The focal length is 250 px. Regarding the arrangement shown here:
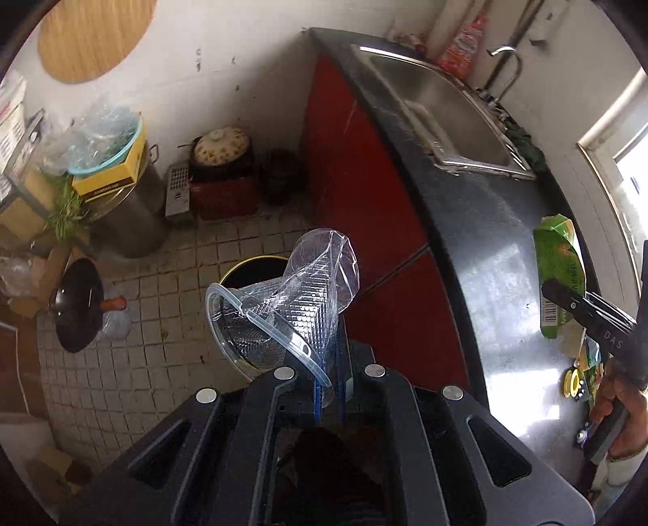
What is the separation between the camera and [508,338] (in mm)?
267

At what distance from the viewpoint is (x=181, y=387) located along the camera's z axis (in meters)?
0.77

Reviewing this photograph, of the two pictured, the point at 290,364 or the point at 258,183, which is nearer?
the point at 290,364

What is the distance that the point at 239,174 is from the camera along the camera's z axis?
33.21 inches

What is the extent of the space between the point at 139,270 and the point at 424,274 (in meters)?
1.12

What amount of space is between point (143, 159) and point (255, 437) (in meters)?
0.97

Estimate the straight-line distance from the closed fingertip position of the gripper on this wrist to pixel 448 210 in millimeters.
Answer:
281

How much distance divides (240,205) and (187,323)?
542 millimetres

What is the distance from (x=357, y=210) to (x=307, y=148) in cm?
52.4

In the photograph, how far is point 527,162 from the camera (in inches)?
17.92

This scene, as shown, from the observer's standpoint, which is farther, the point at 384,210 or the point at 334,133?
the point at 334,133

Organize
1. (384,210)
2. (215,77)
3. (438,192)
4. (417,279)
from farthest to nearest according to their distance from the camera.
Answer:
(215,77) > (384,210) > (417,279) > (438,192)

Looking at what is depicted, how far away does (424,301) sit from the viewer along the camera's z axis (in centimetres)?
39.6

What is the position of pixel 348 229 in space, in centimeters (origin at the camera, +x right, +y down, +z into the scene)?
(6.8, -9.5, 70.5)

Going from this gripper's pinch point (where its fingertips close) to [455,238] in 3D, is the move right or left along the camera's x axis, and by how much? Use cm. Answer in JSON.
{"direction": "right", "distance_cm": 17.7}

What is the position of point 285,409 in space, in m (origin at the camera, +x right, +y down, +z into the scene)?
(-0.012, 0.045, 0.066)

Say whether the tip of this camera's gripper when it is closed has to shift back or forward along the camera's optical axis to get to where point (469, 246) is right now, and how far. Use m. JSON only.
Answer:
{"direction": "forward", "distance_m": 0.174}

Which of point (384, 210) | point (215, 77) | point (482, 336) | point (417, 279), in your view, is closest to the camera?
point (482, 336)

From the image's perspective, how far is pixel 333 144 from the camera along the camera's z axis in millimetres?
687

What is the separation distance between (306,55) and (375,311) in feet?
2.89

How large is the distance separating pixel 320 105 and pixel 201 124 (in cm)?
50.1

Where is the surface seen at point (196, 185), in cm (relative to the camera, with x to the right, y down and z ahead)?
(-48.2, -28.9, 81.8)

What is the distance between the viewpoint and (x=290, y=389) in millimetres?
74

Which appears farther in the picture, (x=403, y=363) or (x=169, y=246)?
(x=169, y=246)

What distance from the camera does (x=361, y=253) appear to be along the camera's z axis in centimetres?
63.9

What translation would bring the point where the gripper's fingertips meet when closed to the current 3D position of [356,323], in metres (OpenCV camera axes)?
(0.100, 0.157, 0.630)

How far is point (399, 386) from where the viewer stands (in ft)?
0.23
